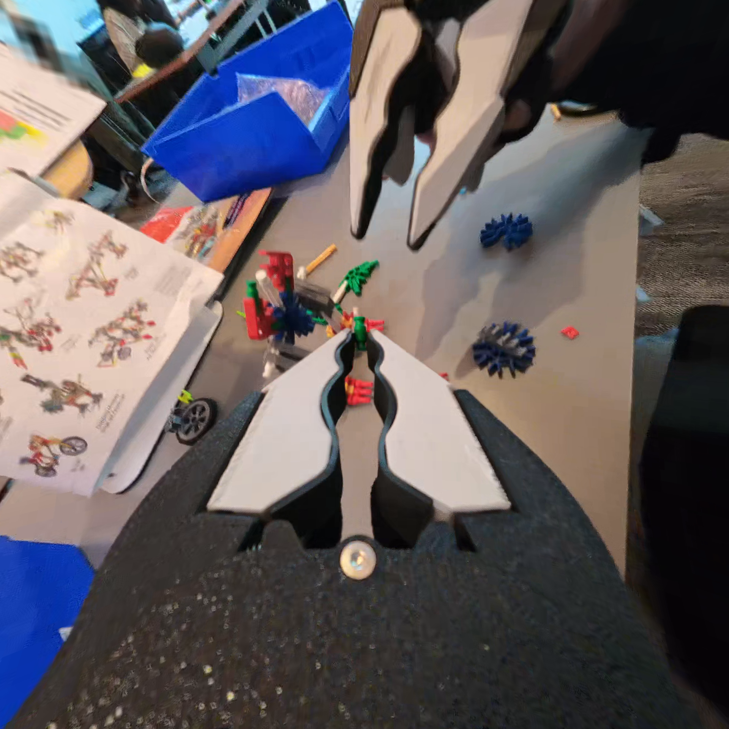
Which of the two, the spot at pixel (610, 483) or the spot at pixel (254, 164), is further from the camera?
spot at pixel (254, 164)
Which of the two, the spot at pixel (7, 570) or the spot at pixel (270, 311), is further from the camera?
spot at pixel (7, 570)
Which of the two, the spot at pixel (62, 608) or the spot at pixel (191, 514), is further from the camera?
spot at pixel (62, 608)
Estimate the distance between the camera and the spot at pixel (131, 388). Answer in centimeters. Leave out the unit.
20.4
how far is it the spot at pixel (191, 514) to the spot at pixel (7, 570)
Answer in centimeters. Leave out the unit.
28.4
How far do you reckon the spot at pixel (131, 388) is from the spot at pixel (270, 311) in centimeters? Leave out the unit.
11.2
Distance, the spot at pixel (62, 608) to the spot at pixel (254, 164) in centimeters? Leave out the unit.
50.6
